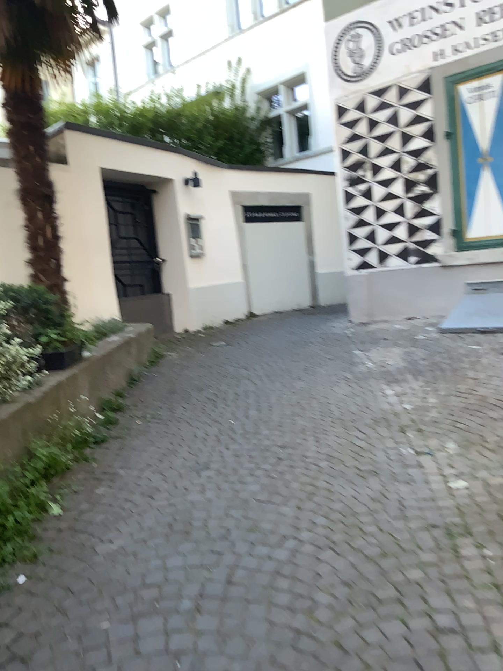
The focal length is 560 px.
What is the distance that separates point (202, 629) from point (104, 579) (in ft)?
1.58

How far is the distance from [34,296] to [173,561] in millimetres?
2435

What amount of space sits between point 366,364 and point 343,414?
1355 mm

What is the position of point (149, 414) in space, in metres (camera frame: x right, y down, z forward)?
(-0.73, 0.62, 4.02)

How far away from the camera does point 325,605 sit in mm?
1836

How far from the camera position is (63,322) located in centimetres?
395

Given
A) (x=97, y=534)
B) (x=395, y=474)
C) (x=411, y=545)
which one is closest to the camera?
(x=411, y=545)

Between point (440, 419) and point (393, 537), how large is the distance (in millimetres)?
1426

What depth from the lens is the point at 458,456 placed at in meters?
2.92

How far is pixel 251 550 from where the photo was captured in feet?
7.11

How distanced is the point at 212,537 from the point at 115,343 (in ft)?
9.46

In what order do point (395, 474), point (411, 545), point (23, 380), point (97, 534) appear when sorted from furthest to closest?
point (23, 380) → point (395, 474) → point (97, 534) → point (411, 545)

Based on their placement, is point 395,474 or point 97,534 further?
point 395,474

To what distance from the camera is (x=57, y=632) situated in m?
1.79

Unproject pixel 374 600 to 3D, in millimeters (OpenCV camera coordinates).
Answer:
(411, 899, 1850)

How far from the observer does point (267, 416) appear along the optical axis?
377 cm

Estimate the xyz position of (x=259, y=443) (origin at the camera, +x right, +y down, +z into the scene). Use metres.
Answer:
(0.05, 0.67, 3.29)

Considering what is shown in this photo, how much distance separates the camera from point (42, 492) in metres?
2.62

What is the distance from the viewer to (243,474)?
2861 mm

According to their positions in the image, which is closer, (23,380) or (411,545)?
(411,545)

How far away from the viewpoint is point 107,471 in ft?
9.84

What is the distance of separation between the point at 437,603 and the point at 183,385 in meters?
3.26
